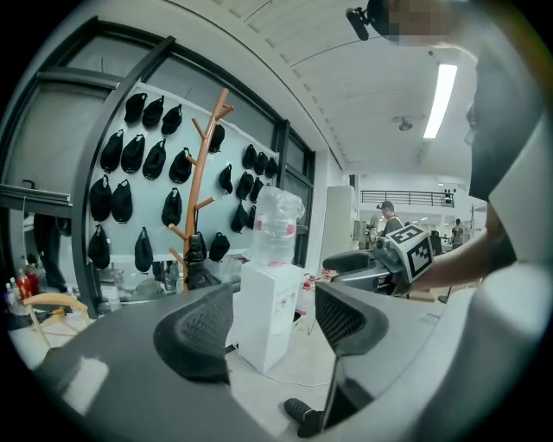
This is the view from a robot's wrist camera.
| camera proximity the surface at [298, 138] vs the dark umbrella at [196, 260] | the dark umbrella at [196, 260] |
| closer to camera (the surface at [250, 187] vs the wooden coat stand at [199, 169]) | the wooden coat stand at [199, 169] |
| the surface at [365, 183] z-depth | 5.89 metres |
